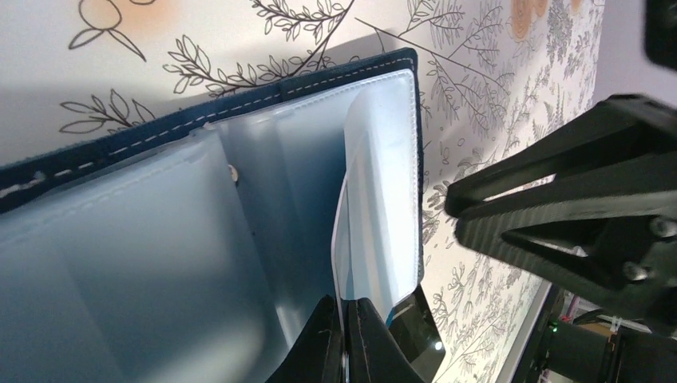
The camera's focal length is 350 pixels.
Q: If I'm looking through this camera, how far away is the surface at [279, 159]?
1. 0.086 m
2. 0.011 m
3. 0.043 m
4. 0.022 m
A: 1
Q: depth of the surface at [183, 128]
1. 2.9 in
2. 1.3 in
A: 1
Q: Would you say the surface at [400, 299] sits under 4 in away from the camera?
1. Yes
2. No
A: 2
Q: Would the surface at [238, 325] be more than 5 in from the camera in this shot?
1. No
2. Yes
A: 1
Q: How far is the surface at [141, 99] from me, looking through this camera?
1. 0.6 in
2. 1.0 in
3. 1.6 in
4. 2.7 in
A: 4
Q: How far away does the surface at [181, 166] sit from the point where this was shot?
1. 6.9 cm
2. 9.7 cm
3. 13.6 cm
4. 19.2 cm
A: 1
